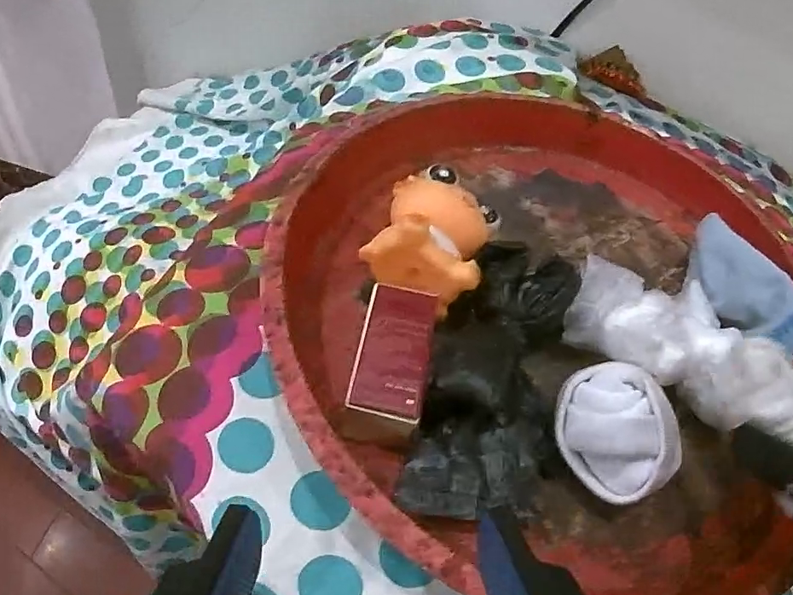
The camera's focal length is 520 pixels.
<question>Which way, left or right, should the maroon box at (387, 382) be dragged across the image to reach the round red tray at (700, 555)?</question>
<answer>right</answer>
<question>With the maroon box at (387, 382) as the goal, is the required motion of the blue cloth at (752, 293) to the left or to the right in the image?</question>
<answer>left</answer>
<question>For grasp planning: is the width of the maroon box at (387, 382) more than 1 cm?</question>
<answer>yep</answer>
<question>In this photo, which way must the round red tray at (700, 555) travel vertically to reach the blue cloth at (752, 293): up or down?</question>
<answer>up</answer>
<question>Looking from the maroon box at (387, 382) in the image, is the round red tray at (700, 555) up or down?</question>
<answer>down</answer>
